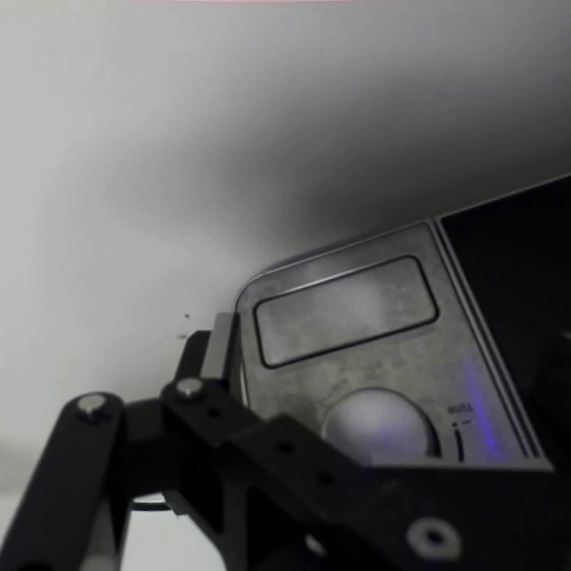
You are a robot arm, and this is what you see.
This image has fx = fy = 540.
With y measured downward from the top of the image, whose center has the lower y number, the rectangular button at (346, 311) or the round silver knob at (378, 424)?
=> The rectangular button.
When the round silver knob at (378, 424) is dragged toward the photo's centre, which side of it trails, left or right?
=> Right.
